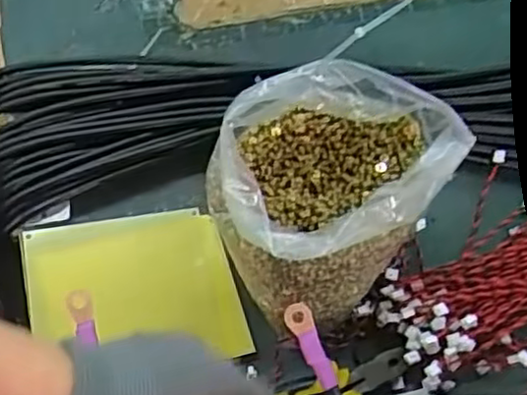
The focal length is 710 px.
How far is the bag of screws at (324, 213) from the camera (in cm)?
54.8
